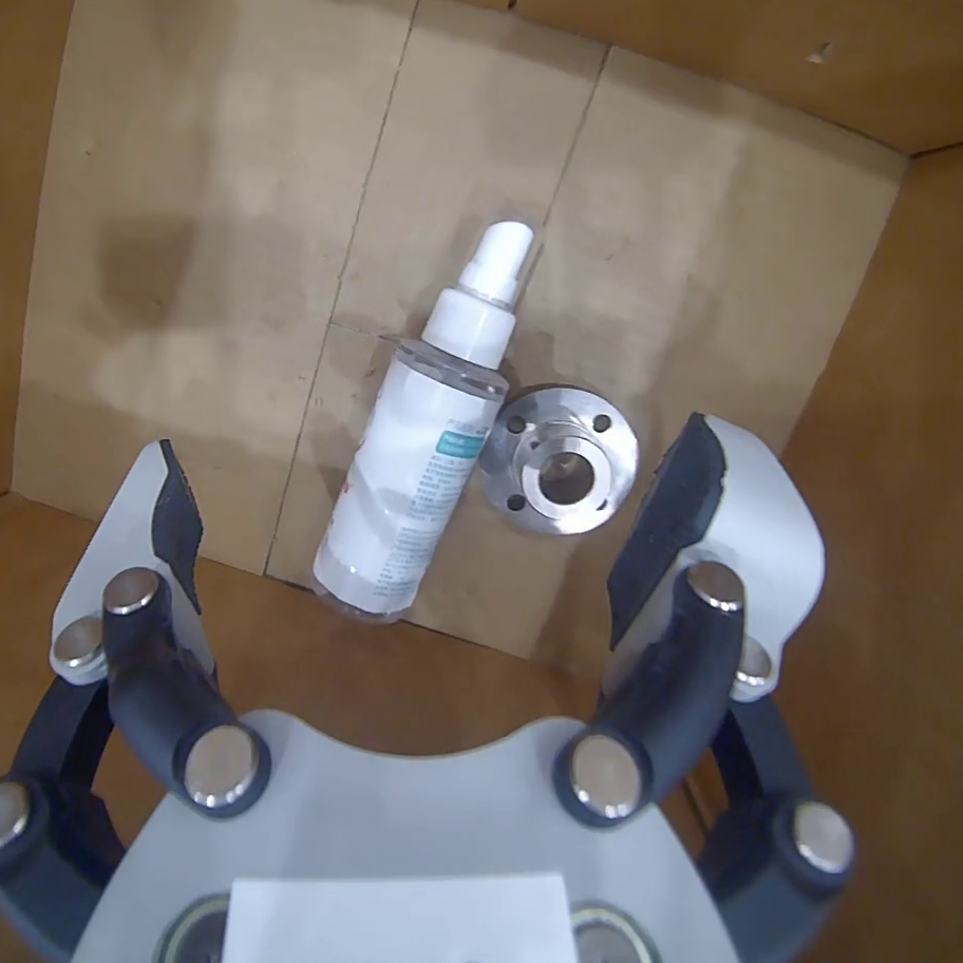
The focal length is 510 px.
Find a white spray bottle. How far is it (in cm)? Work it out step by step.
Position in the image: (423, 445)
Endpoints: (350, 607), (513, 223)
Size in the image = sqrt((513 - 350)**2 + (607 - 223)**2) = 417 px
Physical size ~ 13.0 cm
Distance = focal length * physical size / size in the image = 510 * 13.0 / 417 = 15.9 cm
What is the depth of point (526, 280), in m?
0.17
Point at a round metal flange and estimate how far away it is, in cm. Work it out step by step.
Position in the image: (563, 473)
Endpoints: (526, 529), (593, 392)
Size in the image = sqrt((593 - 526)**2 + (529 - 392)**2) = 153 px
Physical size ~ 5.4 cm
Distance = focal length * physical size / size in the image = 510 * 5.4 / 153 = 18.0 cm
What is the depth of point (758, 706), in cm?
7.8
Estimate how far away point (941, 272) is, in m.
0.13
